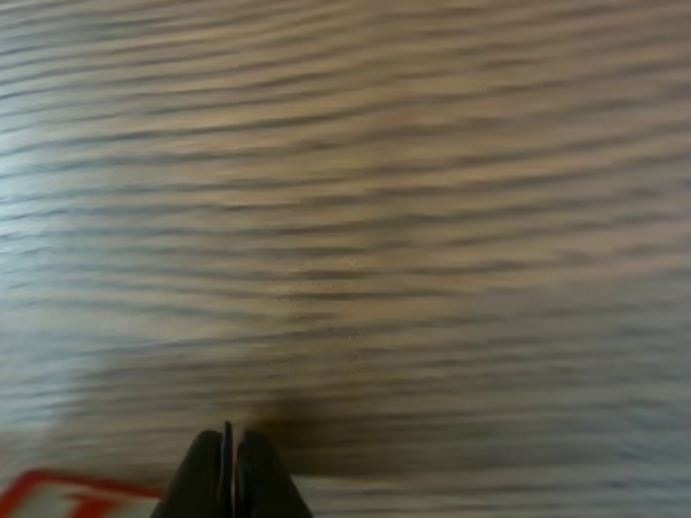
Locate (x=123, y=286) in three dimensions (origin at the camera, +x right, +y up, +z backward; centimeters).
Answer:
(-3.6, -0.5, -9.9)

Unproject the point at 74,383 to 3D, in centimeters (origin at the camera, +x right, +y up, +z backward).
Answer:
(-4.6, -2.1, -10.2)

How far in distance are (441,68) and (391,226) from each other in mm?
24

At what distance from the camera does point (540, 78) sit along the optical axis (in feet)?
0.305

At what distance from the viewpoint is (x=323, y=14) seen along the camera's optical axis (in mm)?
91

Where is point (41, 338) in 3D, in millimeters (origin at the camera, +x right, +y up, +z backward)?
(-51, -14, -100)

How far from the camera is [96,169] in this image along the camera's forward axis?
0.313ft

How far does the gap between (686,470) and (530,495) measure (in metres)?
0.022

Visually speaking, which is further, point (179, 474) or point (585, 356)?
point (585, 356)

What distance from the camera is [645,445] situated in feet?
0.336

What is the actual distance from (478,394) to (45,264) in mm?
72

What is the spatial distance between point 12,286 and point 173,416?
1.37 inches

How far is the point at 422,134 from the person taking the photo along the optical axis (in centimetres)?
9.5

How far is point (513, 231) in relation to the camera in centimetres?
9.7

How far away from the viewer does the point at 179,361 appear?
0.101m

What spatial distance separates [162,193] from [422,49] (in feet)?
0.146

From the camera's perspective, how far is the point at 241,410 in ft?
0.334

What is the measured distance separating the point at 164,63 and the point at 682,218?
7.8 cm

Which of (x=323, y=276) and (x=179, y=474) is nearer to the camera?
(x=179, y=474)

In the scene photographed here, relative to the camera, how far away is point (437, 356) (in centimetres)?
10.0
